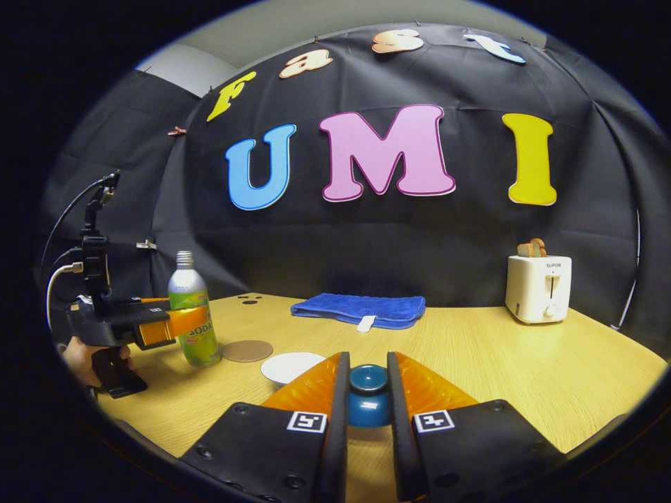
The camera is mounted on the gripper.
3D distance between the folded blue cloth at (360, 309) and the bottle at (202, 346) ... 40.7 centimeters
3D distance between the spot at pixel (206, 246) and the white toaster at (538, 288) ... 127.4 centimeters
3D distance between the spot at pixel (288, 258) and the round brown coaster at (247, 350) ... 46.8 centimeters
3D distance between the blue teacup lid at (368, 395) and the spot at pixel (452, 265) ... 54.3 centimeters
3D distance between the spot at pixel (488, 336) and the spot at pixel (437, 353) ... 12.2 centimeters
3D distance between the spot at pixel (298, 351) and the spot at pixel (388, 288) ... 36.5 centimeters
